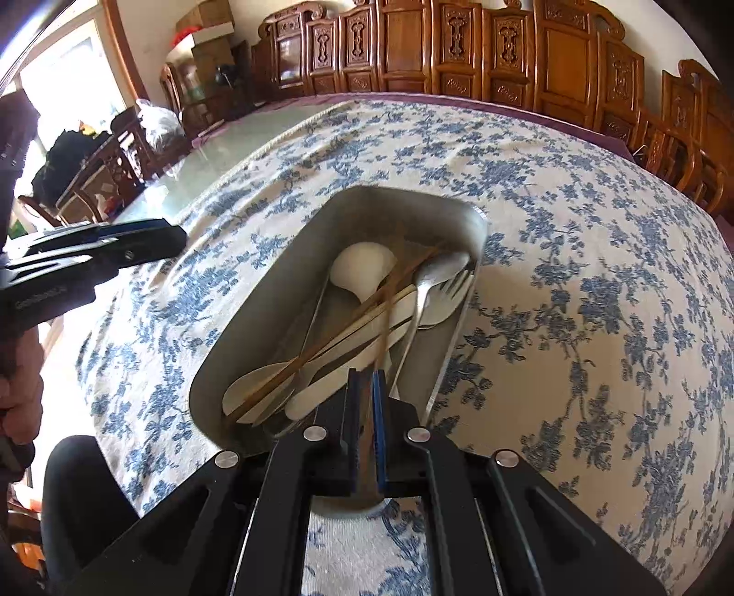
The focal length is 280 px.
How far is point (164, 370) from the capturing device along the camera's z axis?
207 millimetres

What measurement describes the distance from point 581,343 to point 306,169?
0.39m

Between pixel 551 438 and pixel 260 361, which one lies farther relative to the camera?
pixel 260 361

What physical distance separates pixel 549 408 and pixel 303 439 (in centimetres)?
15.7

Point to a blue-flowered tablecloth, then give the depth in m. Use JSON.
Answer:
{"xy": [573, 274], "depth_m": 0.201}

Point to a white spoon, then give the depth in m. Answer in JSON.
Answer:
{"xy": [362, 271], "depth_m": 0.205}

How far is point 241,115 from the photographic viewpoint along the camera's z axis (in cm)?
124.3

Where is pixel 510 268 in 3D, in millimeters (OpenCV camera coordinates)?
(122, -35, 214)

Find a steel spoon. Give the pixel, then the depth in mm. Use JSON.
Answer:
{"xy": [431, 279], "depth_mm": 189}

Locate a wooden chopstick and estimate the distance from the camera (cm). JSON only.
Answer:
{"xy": [390, 298], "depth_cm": 19.2}

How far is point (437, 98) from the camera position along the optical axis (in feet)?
2.87

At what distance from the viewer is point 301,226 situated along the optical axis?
0.29 metres

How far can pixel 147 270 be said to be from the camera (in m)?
0.30

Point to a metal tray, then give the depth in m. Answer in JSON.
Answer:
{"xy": [257, 312], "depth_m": 0.172}

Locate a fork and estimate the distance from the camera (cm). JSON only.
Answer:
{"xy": [452, 293], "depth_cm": 18.5}

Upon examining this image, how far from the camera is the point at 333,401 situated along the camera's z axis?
0.10 m

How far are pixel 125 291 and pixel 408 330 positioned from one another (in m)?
0.38

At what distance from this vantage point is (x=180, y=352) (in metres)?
0.21

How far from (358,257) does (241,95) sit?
1.81m

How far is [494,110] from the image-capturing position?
2.484ft

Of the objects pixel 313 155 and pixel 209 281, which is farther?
pixel 313 155

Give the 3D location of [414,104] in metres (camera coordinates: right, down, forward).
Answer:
(0.110, -0.462, 0.508)

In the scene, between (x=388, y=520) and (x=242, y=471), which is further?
(x=388, y=520)
